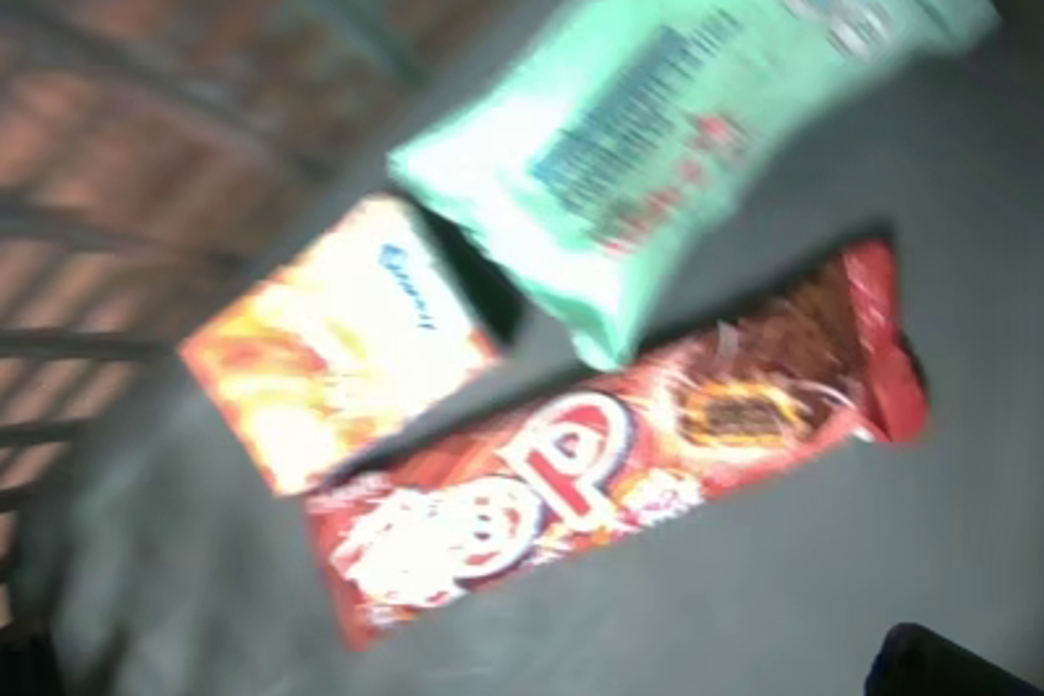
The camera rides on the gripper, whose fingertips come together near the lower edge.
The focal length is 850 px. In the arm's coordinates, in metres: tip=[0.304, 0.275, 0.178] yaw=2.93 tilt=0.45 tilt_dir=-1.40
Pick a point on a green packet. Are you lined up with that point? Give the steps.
Green packet: at (754, 3)
Where the gripper would land: (541, 476)
Error right in the picture ≈ 0.051 m
Error up in the picture ≈ 0.116 m
Picture right, in the arm's axes = (cos(yaw), sin(yaw)) = (cos(2.93), sin(2.93)) = (-0.978, 0.210)
Picture up, in the arm's axes = (-sin(yaw), cos(yaw)) = (-0.210, -0.978)
Move = error right × picture right + error up × picture up = 0.051 × (-0.978, 0.210) + 0.116 × (-0.210, -0.978) = (-0.074, -0.103) m
Target = tip + move = (0.304, 0.275) + (-0.074, -0.103) = (0.230, 0.172) m
Length of the move = √((-0.074)² + (-0.103)²) = 0.127 m
Lined up (within 0.02 m)? 0.127 ≥ 0.02, so no
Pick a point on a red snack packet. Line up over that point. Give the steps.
Red snack packet: at (597, 461)
Where the gripper would land: (541, 476)
Error right in the picture ≈ 0.015 m
Error up in the picture ≈ 0.004 m
Picture right, in the arm's axes = (cos(yaw), sin(yaw)) = (cos(2.93), sin(2.93)) = (-0.978, 0.210)
Picture up, in the arm's axes = (-sin(yaw), cos(yaw)) = (-0.210, -0.978)
Move = error right × picture right + error up × picture up = 0.015 × (-0.978, 0.210) + 0.004 × (-0.210, -0.978) = (-0.016, -0.001) m
Target = tip + move = (0.304, 0.275) + (-0.016, -0.001) = (0.288, 0.274) m
Length of the move = √((-0.016)² + (-0.001)²) = 0.016 m
Already lined up (within 0.02 m)? 0.016 < 0.02, so yes
